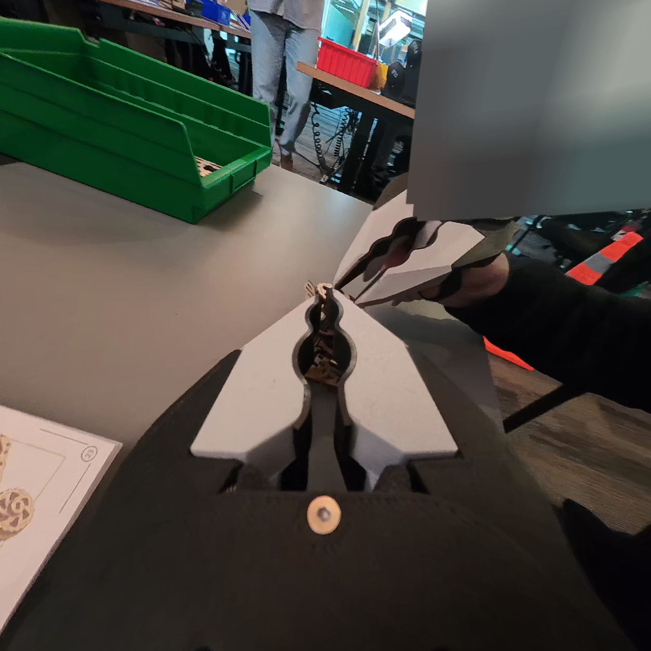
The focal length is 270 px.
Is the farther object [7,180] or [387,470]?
[7,180]

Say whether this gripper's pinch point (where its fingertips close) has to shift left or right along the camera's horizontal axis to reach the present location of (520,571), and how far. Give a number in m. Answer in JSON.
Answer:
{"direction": "right", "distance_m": 0.030}

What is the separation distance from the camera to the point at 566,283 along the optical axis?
24.7cm

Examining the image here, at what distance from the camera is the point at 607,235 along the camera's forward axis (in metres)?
1.804

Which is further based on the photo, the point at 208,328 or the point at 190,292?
the point at 190,292

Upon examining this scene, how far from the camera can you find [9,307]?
19.1cm

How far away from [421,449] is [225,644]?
47 mm

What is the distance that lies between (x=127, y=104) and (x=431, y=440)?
338mm

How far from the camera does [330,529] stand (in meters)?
0.050

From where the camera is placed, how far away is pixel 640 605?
16.9 cm

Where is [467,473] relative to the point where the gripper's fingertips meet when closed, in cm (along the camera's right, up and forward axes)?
(3.1, -4.7, -9.2)

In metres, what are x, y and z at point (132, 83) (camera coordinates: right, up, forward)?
(-0.281, 0.353, 0.398)

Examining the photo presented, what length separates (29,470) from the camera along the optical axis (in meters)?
0.117

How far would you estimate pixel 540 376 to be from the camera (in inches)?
56.69

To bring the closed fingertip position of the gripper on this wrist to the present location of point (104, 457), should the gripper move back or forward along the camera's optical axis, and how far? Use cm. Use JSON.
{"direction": "back", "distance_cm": 2.9}

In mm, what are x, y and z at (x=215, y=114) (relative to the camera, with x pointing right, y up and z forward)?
(-163, 313, 404)

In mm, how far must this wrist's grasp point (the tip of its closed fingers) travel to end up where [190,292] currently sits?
156

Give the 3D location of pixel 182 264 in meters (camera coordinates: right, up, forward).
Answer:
(-0.141, 0.060, 0.268)

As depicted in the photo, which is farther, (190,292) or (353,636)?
(190,292)

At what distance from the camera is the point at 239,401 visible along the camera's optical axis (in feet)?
0.248

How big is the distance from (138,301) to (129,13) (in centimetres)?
246.6

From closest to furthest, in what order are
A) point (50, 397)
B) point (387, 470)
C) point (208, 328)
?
1. point (387, 470)
2. point (50, 397)
3. point (208, 328)

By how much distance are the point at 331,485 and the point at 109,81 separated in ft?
1.997

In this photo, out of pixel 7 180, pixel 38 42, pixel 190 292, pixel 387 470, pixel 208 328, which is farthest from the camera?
pixel 38 42

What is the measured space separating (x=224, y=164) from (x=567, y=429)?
165.3cm

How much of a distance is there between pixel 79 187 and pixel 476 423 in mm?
431

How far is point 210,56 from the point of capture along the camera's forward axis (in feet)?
9.499
